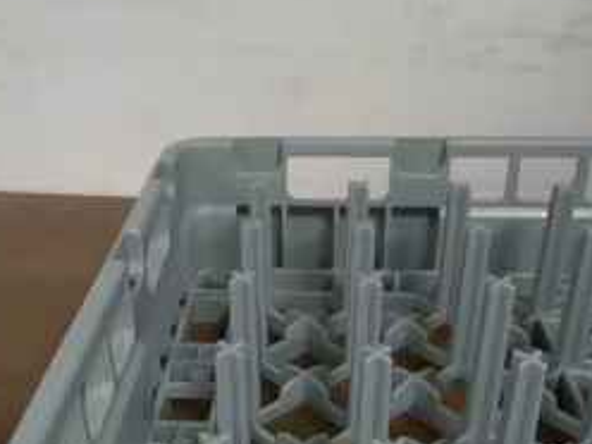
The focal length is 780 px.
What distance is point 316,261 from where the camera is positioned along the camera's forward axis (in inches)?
19.56

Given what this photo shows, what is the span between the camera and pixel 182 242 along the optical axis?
18.28 inches

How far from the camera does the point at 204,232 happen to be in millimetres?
484

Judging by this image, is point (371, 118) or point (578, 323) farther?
point (371, 118)

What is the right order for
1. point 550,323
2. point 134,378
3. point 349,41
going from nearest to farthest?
point 134,378
point 550,323
point 349,41

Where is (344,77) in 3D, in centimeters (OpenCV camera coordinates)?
(3.5, -10.8, 59.7)

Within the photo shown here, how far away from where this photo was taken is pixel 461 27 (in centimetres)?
57.4

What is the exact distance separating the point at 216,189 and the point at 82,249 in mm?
148

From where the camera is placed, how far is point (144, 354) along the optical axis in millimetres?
345

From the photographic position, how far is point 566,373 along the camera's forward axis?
401 millimetres

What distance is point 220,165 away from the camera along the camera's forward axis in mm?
472

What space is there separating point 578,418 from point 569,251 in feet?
0.400

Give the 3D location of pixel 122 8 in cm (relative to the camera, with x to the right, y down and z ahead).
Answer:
(-13.3, -16.3, 59.5)

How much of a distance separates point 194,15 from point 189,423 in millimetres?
344

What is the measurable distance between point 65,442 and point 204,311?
226 millimetres

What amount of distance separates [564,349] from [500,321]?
9.4 cm

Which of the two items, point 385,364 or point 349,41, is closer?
point 385,364

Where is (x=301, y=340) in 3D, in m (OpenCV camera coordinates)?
(0.003, 0.066, 0.428)

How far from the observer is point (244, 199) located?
48.1cm

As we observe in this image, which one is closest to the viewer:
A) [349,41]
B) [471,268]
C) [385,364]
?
[385,364]

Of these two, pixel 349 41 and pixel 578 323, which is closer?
pixel 578 323

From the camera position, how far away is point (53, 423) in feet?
0.763

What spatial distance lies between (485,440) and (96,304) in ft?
0.610
